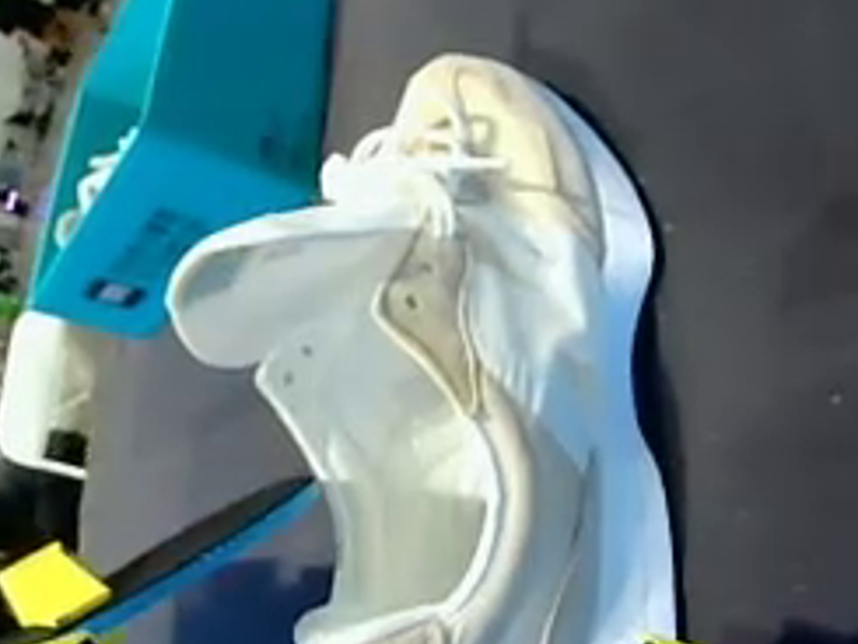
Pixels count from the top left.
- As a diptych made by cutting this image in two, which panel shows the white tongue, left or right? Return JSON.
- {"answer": "left"}
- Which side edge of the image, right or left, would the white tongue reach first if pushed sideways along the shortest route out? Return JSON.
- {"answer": "left"}
